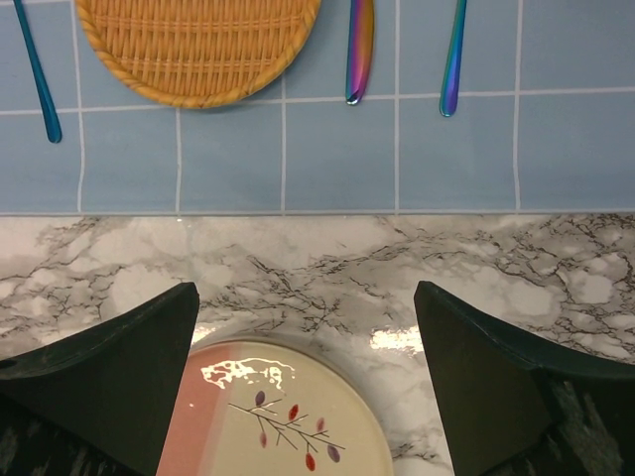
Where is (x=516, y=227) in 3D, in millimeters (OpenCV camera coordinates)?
(141, -9, 277)

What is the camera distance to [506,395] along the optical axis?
2.99 inches

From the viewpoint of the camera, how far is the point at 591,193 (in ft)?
0.874

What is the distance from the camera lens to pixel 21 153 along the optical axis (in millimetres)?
313

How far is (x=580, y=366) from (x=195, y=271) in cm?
28.1

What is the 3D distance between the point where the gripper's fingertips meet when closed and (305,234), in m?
0.149

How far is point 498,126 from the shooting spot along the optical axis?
10.63 inches

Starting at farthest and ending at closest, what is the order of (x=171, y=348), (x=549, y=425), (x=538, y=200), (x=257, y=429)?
1. (x=257, y=429)
2. (x=538, y=200)
3. (x=171, y=348)
4. (x=549, y=425)

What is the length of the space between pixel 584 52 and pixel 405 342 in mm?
237

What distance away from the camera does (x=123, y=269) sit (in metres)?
0.316

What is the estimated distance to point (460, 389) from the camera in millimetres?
101

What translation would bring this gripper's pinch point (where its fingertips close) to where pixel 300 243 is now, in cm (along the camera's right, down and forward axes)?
(-0.9, -1.7, 14.8)

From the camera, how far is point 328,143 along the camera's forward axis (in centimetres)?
28.4

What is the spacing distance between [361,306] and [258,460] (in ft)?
0.471

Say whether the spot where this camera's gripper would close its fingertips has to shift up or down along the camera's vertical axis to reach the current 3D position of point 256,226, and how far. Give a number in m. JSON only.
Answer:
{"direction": "up", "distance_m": 0.030}

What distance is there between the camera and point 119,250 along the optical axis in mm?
315

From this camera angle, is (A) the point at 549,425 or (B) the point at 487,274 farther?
(B) the point at 487,274

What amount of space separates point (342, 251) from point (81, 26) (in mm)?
247

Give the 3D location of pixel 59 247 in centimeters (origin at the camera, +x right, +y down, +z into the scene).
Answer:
(-21.7, 0.6, 32.1)

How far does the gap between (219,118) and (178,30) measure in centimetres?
6.8

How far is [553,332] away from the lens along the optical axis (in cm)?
28.2

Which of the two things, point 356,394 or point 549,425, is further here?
point 356,394

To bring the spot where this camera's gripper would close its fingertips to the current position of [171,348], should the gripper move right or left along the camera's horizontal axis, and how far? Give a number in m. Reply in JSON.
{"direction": "left", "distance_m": 0.041}

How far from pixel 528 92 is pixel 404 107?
85 millimetres

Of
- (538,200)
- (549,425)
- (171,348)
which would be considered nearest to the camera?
(549,425)

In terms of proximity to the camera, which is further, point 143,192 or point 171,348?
point 143,192

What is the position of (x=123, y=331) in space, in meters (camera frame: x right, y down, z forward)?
(-0.049, 0.023, 0.097)
